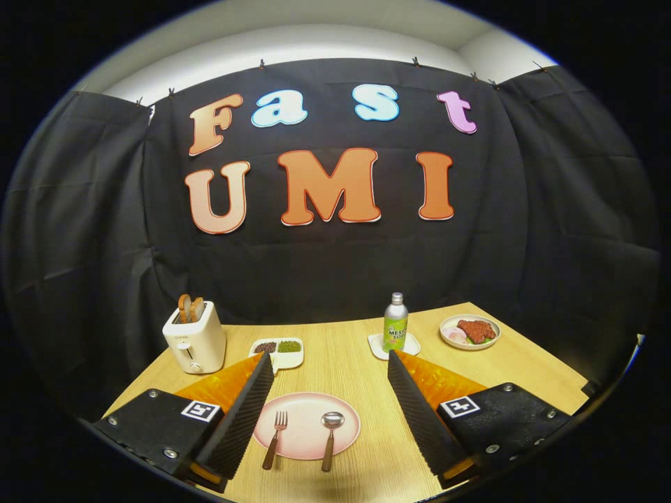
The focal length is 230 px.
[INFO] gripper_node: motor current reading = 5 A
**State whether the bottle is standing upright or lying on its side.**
The bottle is standing upright.

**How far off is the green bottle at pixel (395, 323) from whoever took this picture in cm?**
51.8

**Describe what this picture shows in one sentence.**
A fisheye view over a gripper's two jaws shows a wooden table set with a toaster, dishes of food, a bottle and a plate with cutlery, in front of a black curtain with large letters reading "Fast UMI".

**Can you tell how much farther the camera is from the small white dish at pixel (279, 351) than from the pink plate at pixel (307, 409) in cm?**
21.9

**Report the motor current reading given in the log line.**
5 A

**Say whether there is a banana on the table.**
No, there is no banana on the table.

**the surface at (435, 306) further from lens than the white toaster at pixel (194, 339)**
yes

